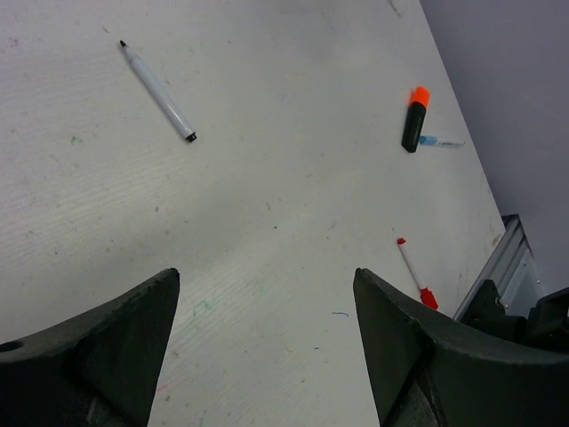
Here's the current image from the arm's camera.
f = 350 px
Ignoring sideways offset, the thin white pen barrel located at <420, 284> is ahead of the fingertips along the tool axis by 149mm.
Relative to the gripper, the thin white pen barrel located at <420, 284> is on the right.
